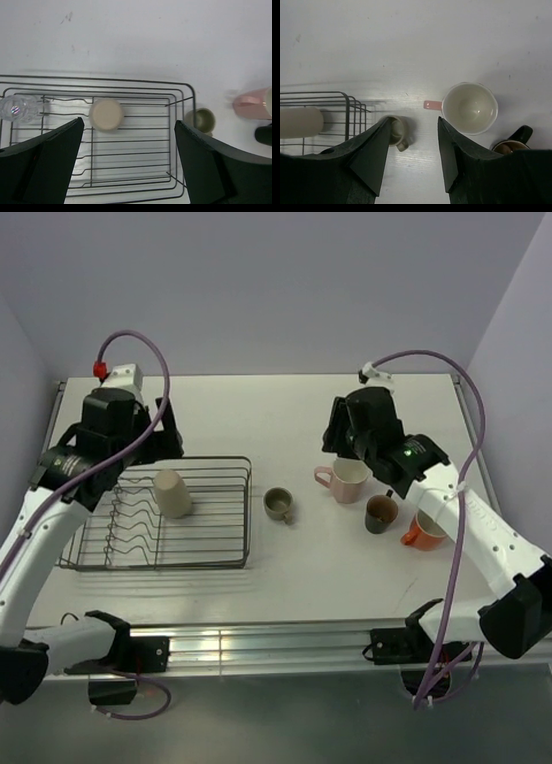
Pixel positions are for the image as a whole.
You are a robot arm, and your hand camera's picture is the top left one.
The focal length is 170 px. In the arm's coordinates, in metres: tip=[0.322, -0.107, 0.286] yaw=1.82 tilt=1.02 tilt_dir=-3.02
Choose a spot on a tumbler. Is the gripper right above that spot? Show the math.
Tumbler: at (106, 114)
Going straight down, the gripper lands at: (114, 123)
Error right in the image ≈ -0.015 m
Error up in the image ≈ 0.014 m
Image right, in the arm's axes = (cos(yaw), sin(yaw)) = (cos(1.82), sin(1.82)) = (-0.247, 0.969)
Image up, in the arm's axes = (-sin(yaw), cos(yaw)) = (-0.969, -0.247)
Move = error right · image right + error up · image up = -0.015 · (-0.247, 0.969) + 0.014 · (-0.969, -0.247) = (-0.010, -0.018) m
New position = tip + move = (0.322, -0.107) + (-0.010, -0.018) = (0.312, -0.125) m
Distance to move = √((-0.010)² + (-0.018)²) = 0.021 m
Lined up (within 0.02 m)? 0.021 ≥ 0.02, so no
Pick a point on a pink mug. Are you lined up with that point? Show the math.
Pink mug: at (253, 103)
Going straight down, the gripper lands at: (114, 123)
Error right in the image ≈ 0.335 m
Error up in the image ≈ 0.053 m
Image right, in the arm's axes = (cos(yaw), sin(yaw)) = (cos(1.82), sin(1.82)) = (-0.247, 0.969)
Image up, in the arm's axes = (-sin(yaw), cos(yaw)) = (-0.969, -0.247)
Move = error right · image right + error up · image up = 0.335 · (-0.247, 0.969) + 0.053 · (-0.969, -0.247) = (-0.134, 0.312) m
New position = tip + move = (0.322, -0.107) + (-0.134, 0.312) = (0.188, 0.205) m
Distance to move = √((-0.134)² + 0.312²) = 0.340 m
Lined up (within 0.02 m)? 0.340 ≥ 0.02, so no
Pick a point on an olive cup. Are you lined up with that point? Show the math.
Olive cup: at (203, 120)
Going straight down, the gripper lands at: (114, 123)
Error right in the image ≈ 0.247 m
Error up in the image ≈ 0.014 m
Image right, in the arm's axes = (cos(yaw), sin(yaw)) = (cos(1.82), sin(1.82)) = (-0.247, 0.969)
Image up, in the arm's axes = (-sin(yaw), cos(yaw)) = (-0.969, -0.247)
Move = error right · image right + error up · image up = 0.247 · (-0.247, 0.969) + 0.014 · (-0.969, -0.247) = (-0.075, 0.236) m
New position = tip + move = (0.322, -0.107) + (-0.075, 0.236) = (0.247, 0.129) m
Distance to move = √((-0.075)² + 0.236²) = 0.248 m
Lined up (within 0.02 m)? 0.248 ≥ 0.02, so no
